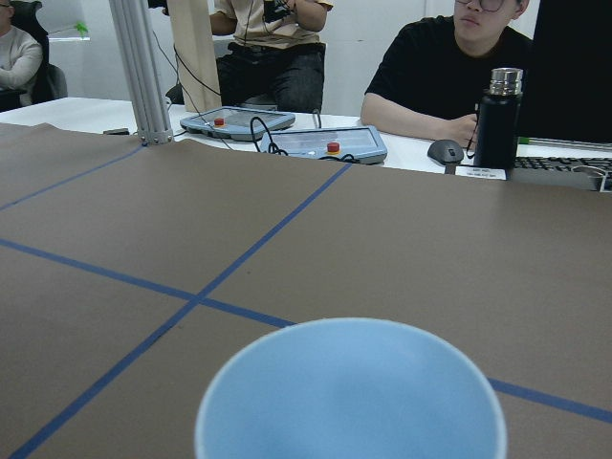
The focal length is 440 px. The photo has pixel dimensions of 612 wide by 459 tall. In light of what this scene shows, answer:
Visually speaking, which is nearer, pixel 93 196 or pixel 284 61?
pixel 93 196

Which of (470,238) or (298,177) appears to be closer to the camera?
(470,238)

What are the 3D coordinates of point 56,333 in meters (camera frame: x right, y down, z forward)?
(-0.218, 0.092, 0.384)

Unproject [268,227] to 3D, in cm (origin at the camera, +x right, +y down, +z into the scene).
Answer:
(-4.7, -0.1, 54.1)

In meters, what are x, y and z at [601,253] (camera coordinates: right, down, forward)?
(0.304, 0.027, 0.453)

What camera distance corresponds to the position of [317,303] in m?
0.40

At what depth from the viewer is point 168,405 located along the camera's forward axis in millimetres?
310

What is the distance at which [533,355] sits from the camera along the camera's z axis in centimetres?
33.5

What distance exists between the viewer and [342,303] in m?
0.40

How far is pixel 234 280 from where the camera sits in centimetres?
44.2

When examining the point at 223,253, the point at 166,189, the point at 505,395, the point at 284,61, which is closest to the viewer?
the point at 505,395

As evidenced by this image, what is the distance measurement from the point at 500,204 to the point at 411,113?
64.8cm

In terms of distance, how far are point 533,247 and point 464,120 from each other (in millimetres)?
654

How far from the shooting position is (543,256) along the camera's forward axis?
453 mm

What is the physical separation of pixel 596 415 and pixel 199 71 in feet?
4.64

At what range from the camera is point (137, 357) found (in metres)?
0.35

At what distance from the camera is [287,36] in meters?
1.68

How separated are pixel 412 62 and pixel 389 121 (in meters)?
0.17

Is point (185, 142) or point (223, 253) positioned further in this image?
point (185, 142)

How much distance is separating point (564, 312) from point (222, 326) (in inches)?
11.56

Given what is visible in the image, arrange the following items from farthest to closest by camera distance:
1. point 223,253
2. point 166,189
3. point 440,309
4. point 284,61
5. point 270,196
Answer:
point 284,61 > point 166,189 > point 270,196 > point 223,253 > point 440,309

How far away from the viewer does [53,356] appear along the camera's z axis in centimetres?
35.9

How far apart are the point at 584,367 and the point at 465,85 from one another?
3.171ft
